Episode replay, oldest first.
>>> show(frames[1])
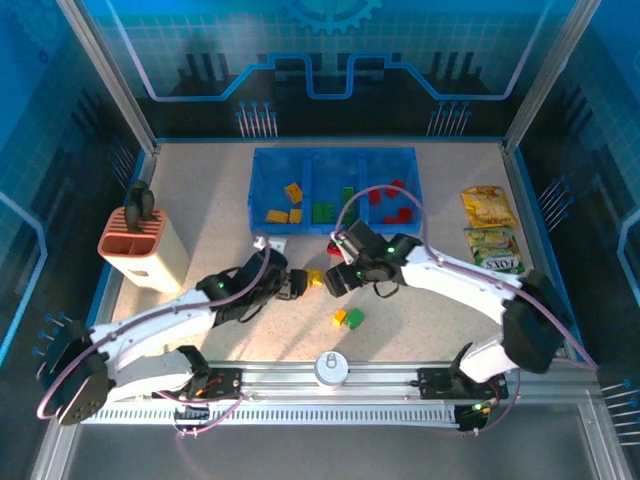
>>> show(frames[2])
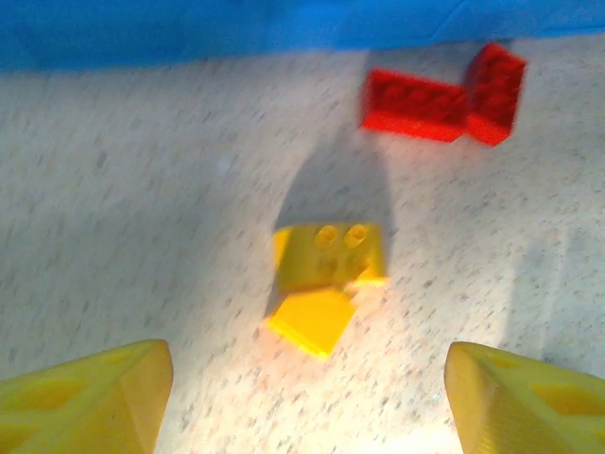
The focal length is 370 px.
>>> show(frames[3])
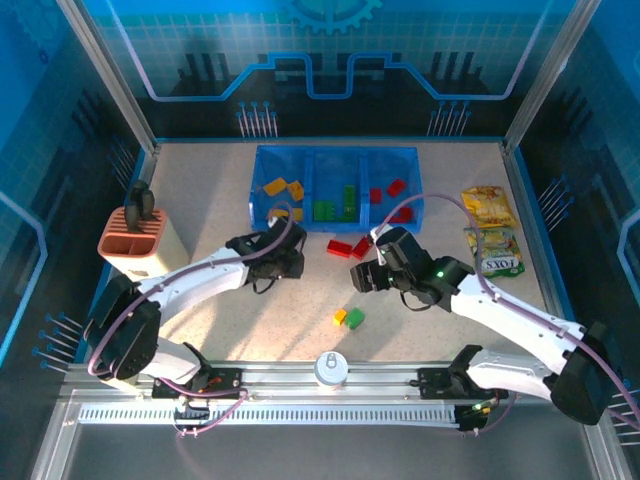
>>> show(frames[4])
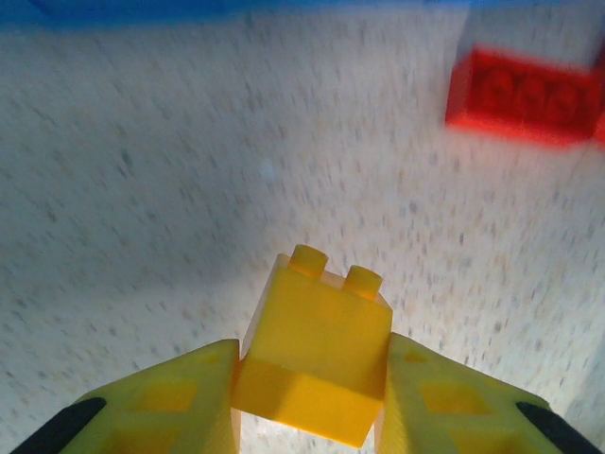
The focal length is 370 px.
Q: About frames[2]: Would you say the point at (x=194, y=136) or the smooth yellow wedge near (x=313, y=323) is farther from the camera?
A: The point at (x=194, y=136)
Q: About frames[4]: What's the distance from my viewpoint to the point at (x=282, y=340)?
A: Around 3.3 inches
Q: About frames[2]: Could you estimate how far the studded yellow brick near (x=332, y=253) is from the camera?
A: Around 7.4 inches
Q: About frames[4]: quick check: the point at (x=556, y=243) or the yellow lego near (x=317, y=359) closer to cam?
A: The yellow lego near (x=317, y=359)
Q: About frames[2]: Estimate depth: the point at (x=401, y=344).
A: Around 8.1 inches
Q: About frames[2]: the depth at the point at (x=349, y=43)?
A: Around 8.3 inches
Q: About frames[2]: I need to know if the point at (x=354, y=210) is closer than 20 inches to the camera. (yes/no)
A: Yes
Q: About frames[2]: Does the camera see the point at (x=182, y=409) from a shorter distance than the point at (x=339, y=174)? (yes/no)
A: Yes
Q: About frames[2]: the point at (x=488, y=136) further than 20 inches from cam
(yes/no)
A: No
